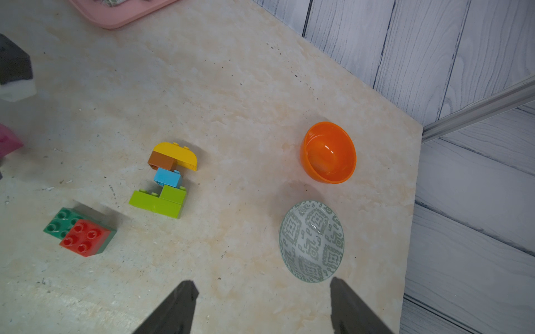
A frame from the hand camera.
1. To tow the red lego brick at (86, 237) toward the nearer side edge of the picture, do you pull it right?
no
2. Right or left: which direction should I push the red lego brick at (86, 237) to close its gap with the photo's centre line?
right
